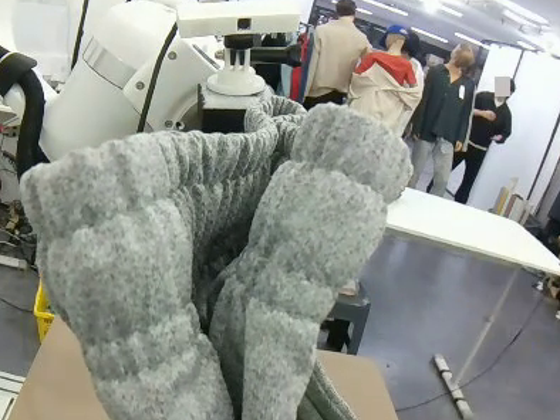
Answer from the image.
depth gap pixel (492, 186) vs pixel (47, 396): 480 cm
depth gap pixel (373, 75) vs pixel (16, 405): 318 cm
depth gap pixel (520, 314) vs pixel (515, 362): 68 cm
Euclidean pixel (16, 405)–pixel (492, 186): 556 cm
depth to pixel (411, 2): 602 cm
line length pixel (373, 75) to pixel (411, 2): 293 cm
